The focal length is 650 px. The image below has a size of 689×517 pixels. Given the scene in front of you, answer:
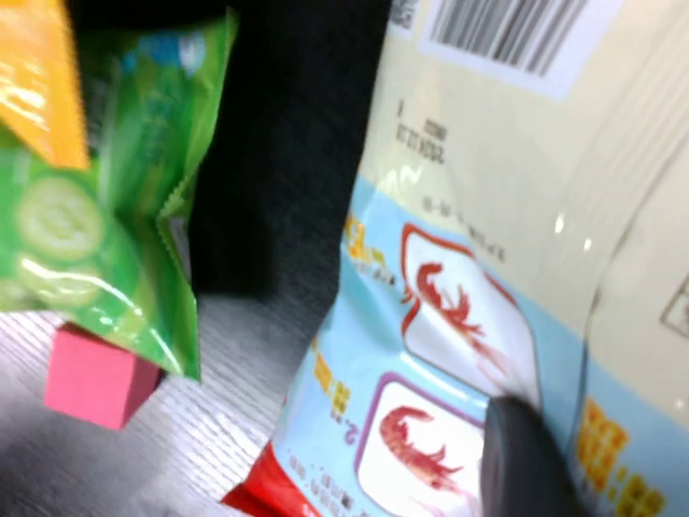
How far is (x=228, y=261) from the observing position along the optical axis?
257mm

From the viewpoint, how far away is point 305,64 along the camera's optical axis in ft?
0.766

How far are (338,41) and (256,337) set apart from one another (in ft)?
0.387

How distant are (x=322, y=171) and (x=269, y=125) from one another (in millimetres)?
26

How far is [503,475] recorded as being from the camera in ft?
0.292

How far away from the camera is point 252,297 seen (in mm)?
260

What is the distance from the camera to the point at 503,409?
10.8cm

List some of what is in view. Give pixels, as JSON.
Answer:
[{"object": "green cucumber bag", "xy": [98, 206]}]

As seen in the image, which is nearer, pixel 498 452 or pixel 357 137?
pixel 498 452

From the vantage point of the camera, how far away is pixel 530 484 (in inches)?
3.39

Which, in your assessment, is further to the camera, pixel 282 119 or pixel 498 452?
pixel 282 119

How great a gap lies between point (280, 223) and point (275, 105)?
44 mm

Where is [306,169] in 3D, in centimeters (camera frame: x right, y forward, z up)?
(-1.4, 24.3, 3.8)

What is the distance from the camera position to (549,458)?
0.304 ft

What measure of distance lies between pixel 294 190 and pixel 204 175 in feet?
0.115

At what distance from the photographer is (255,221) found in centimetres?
25.1

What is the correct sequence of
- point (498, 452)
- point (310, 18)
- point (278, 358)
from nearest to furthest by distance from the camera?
point (498, 452)
point (310, 18)
point (278, 358)

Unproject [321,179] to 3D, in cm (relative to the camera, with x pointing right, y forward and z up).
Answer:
(-0.8, 24.4, 3.5)
